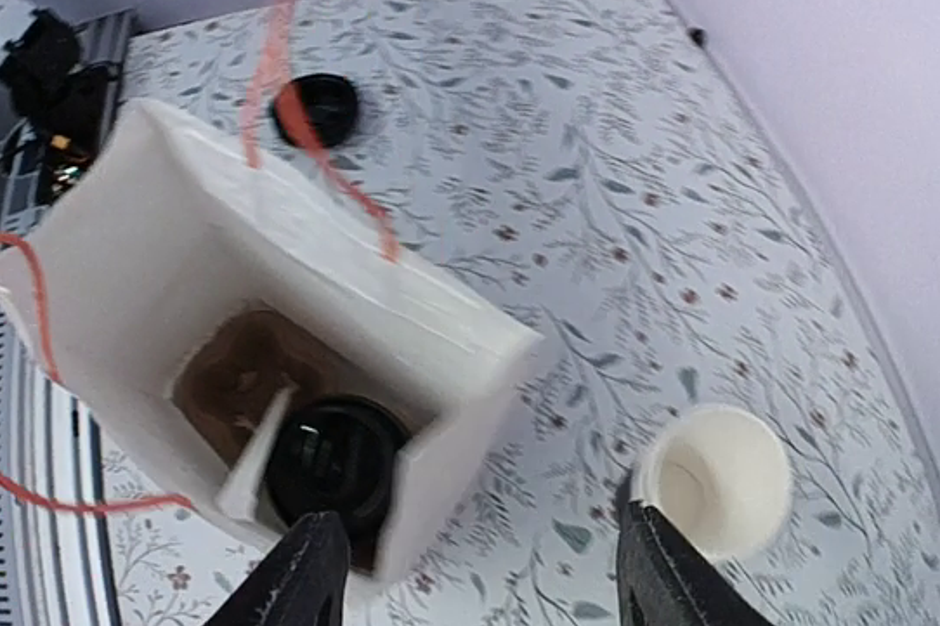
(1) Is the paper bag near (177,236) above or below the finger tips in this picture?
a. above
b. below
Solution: a
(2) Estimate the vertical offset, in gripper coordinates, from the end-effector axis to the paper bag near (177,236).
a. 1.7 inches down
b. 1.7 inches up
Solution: a
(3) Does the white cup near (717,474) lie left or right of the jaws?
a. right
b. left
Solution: a
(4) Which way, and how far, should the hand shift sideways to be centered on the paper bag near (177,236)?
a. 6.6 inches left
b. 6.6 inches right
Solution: a
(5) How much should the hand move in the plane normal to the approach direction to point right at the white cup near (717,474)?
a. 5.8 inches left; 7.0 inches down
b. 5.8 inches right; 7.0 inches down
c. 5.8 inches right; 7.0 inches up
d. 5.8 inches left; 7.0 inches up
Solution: b
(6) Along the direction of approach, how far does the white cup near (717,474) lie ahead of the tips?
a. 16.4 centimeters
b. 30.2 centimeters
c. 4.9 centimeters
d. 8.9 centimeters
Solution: a
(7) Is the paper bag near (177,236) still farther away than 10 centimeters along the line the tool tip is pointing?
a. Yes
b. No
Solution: a
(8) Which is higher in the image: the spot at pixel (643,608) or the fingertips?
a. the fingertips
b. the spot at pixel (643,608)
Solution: a
